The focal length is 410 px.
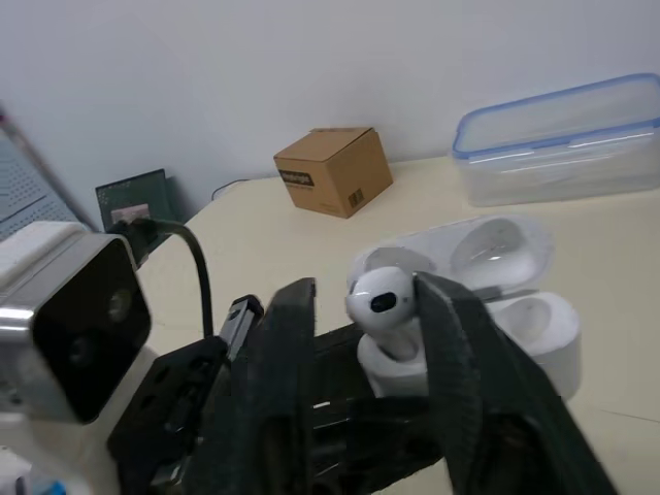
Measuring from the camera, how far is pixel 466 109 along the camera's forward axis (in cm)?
57.6

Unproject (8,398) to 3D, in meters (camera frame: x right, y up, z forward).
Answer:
(-0.085, -0.039, 0.103)

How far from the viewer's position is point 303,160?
590 mm

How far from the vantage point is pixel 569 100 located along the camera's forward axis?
492 millimetres

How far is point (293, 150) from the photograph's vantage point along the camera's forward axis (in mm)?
639

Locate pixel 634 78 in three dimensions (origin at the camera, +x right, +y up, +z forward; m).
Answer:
(0.348, 0.195, 0.460)

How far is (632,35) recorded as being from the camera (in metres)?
0.442

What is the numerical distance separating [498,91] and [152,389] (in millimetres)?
560

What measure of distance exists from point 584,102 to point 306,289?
534 mm

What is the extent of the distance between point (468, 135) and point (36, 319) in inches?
20.75

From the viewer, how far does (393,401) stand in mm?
104

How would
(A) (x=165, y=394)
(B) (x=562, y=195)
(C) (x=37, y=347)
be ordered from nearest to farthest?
(C) (x=37, y=347)
(A) (x=165, y=394)
(B) (x=562, y=195)

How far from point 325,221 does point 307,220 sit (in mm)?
36

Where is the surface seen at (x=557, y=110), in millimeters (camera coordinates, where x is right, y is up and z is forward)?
(278, 171, 496)

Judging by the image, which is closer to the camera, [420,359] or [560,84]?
[420,359]

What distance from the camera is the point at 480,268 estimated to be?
0.383 ft

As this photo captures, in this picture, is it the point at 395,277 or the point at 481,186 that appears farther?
the point at 481,186

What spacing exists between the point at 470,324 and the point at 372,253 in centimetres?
4.8

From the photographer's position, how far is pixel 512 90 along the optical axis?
1.744ft

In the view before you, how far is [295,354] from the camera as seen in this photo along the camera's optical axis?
2.68 inches

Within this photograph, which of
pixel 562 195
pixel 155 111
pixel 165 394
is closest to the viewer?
pixel 165 394

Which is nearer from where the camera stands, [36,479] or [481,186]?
[36,479]

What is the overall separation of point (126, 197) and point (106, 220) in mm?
133
